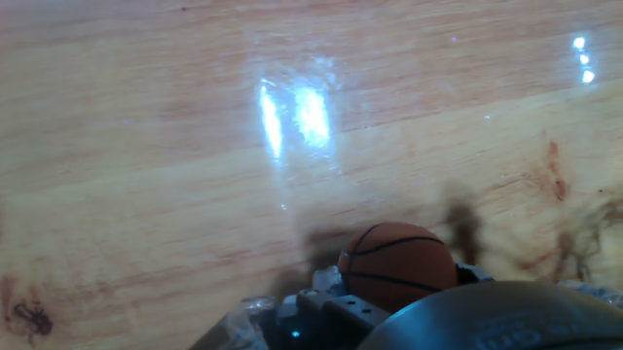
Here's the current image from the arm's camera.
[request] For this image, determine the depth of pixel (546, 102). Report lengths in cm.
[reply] about 37.0 cm
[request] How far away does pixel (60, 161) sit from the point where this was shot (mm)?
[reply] about 358 mm
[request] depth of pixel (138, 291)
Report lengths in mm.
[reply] about 362 mm
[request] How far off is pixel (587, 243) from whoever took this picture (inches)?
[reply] about 14.7 in
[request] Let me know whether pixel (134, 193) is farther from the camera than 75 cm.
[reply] no
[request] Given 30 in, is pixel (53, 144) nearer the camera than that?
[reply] yes
